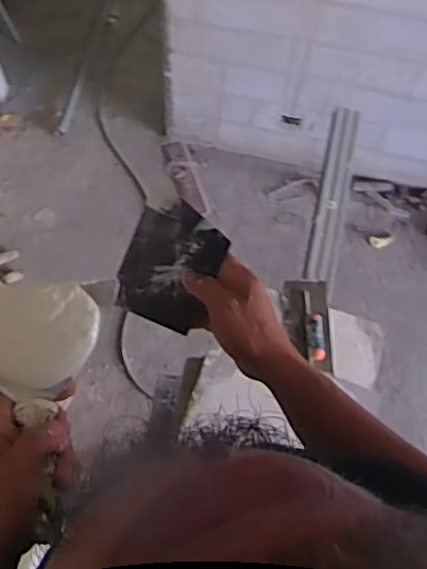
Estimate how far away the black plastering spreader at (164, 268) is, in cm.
64.6
